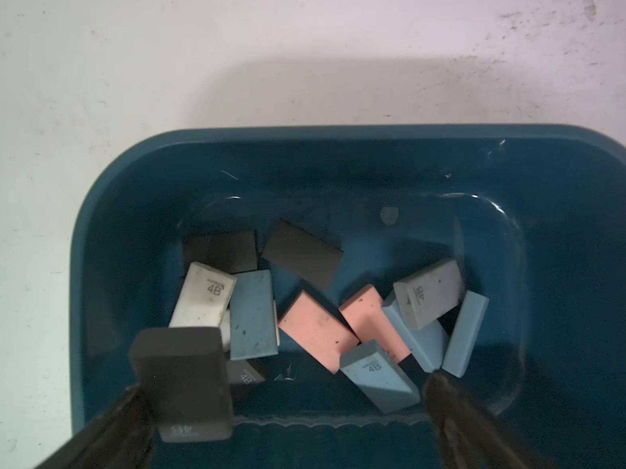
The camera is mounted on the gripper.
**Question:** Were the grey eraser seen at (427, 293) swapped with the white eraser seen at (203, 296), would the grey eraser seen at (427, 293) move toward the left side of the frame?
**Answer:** yes

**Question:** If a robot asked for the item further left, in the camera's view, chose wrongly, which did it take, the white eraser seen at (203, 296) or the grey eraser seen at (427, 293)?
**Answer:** the grey eraser

